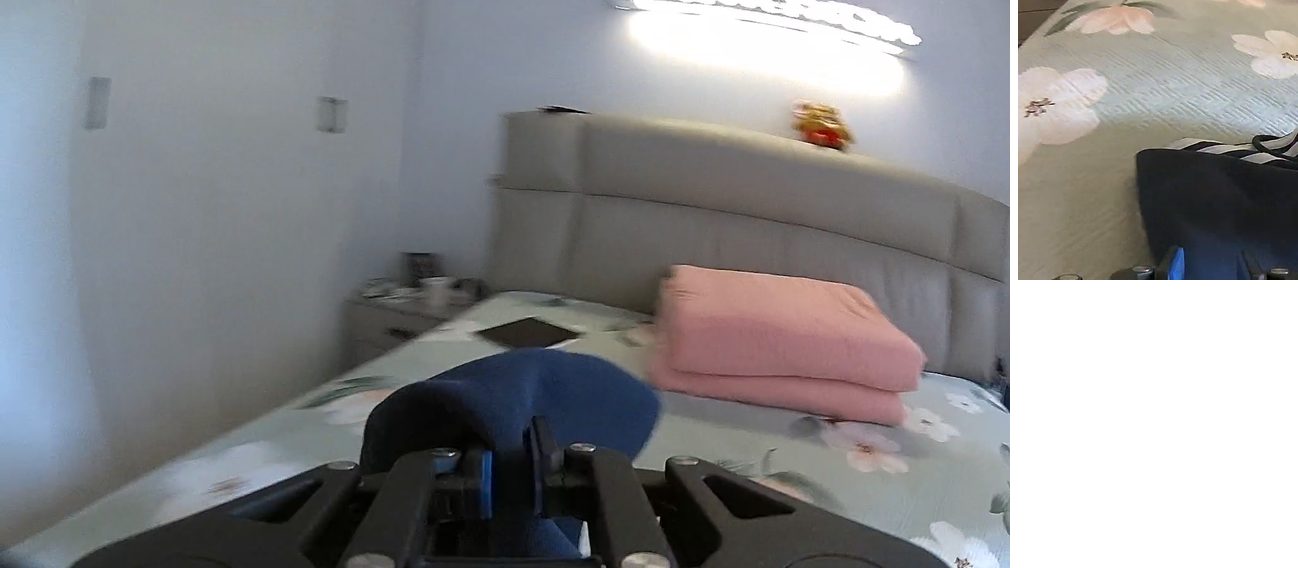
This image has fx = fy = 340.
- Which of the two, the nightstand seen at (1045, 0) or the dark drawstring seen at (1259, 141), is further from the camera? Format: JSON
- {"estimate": "nightstand"}
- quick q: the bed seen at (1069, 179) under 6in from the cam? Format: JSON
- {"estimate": false}
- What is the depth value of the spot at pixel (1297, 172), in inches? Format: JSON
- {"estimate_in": 10.6}
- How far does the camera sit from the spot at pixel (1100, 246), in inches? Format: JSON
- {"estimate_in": 10.3}
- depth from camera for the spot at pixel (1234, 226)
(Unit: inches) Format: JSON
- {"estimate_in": 9.5}
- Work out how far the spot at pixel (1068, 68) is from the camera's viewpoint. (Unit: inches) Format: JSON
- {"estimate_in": 18.9}
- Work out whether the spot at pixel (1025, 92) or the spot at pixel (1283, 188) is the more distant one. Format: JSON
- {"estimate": "spot at pixel (1025, 92)"}
